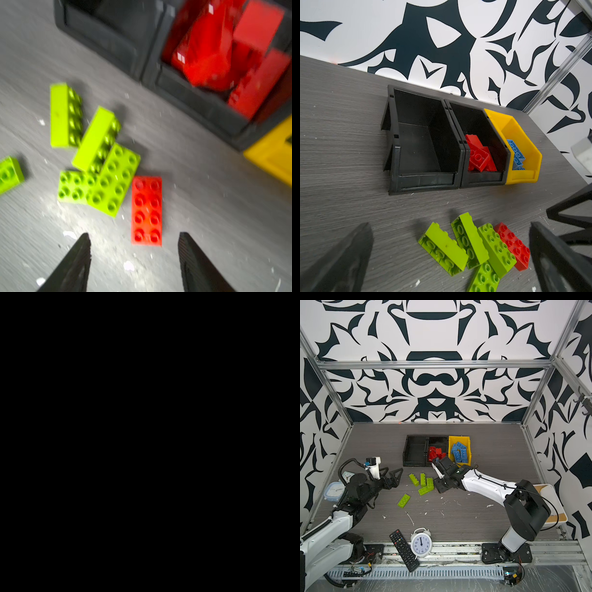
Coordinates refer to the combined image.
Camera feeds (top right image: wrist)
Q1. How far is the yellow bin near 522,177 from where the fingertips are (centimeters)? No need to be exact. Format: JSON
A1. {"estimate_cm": 34}

